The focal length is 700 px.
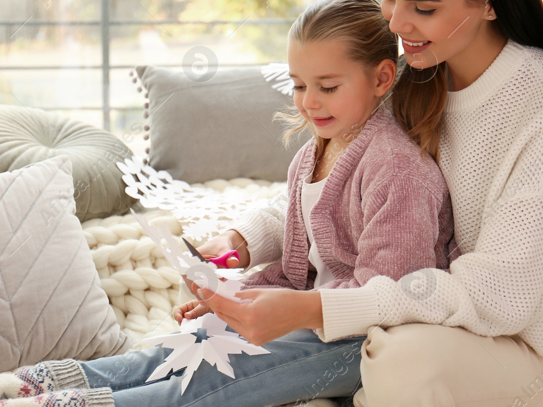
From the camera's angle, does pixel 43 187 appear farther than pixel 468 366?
Yes

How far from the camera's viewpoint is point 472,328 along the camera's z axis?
95 centimetres

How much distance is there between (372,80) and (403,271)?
32 centimetres

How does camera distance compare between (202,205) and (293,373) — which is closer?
(293,373)

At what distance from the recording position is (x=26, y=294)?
4.18 feet

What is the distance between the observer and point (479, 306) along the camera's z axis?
949 millimetres

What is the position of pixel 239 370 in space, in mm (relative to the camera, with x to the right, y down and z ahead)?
(-49, 260, 1102)

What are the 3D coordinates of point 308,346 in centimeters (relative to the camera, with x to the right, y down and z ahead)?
(6, 23, 113)

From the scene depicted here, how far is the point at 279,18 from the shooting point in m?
3.02

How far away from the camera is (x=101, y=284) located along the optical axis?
147cm

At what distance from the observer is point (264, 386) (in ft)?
3.60

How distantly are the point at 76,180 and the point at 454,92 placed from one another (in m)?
0.86

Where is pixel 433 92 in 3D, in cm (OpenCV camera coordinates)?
(26, -18, 109)

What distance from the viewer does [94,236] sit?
5.02 feet

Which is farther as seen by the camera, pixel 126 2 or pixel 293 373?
pixel 126 2

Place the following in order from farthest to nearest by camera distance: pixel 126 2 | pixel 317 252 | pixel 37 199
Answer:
pixel 126 2 → pixel 37 199 → pixel 317 252

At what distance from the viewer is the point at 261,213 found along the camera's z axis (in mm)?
1304

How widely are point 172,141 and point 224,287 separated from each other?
2.74 ft

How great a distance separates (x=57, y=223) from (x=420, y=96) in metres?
0.74

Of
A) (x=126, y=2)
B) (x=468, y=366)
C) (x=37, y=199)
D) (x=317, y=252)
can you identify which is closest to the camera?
(x=468, y=366)

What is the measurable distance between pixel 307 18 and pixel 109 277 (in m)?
0.72

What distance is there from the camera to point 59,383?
3.72 feet

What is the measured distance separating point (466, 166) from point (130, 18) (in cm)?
256
